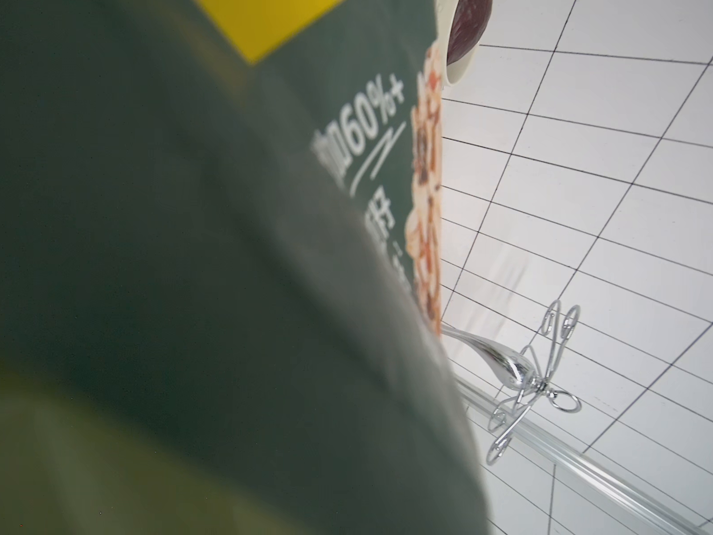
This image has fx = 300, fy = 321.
point (628,106) distance from lens (meters) = 0.476
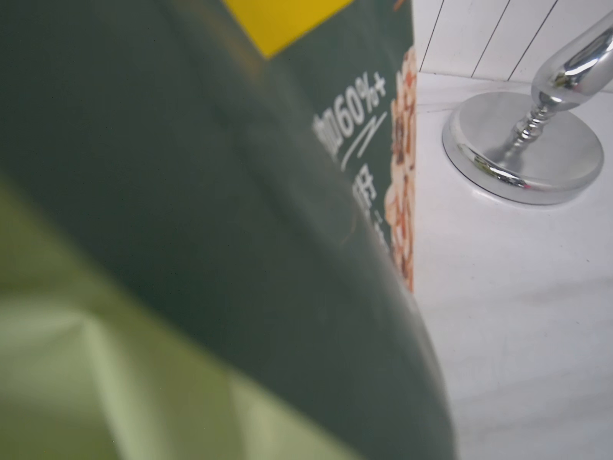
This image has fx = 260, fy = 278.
point (502,397) distance from lens (meters) = 0.175
